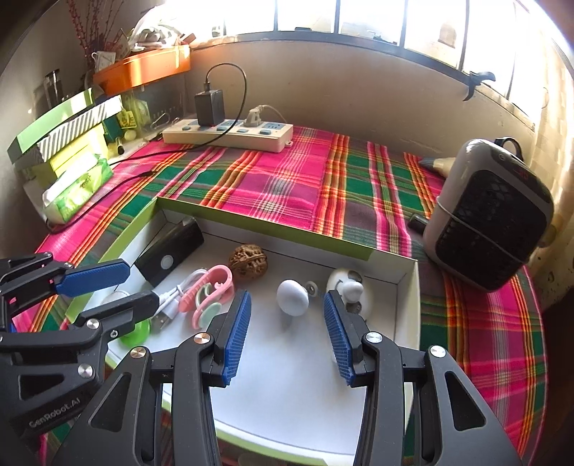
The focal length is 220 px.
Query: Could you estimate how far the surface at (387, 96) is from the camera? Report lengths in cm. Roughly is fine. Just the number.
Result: 35
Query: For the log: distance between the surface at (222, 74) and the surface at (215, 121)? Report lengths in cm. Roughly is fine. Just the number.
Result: 21
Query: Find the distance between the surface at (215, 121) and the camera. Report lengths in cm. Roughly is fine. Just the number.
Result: 34
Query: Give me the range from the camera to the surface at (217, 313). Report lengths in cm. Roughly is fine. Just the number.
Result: 15
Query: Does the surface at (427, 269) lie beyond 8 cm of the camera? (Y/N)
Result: Y
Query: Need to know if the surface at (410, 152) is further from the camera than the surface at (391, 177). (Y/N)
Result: Y
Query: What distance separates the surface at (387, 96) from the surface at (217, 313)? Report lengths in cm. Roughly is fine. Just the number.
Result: 48
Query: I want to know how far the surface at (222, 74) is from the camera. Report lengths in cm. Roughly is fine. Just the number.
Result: 41
